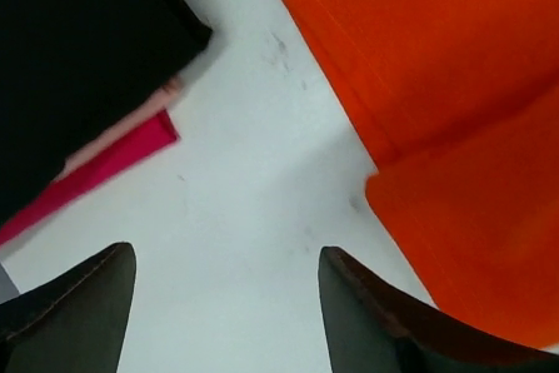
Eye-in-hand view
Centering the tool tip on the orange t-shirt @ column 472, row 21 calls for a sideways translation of 0.096 m to the right.
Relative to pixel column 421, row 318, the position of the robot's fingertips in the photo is higher.
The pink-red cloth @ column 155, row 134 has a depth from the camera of 0.273 m.
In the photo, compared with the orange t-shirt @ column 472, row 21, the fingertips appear lower.
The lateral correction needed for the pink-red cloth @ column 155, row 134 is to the left.
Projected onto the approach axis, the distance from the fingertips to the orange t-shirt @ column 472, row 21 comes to 0.096 m.
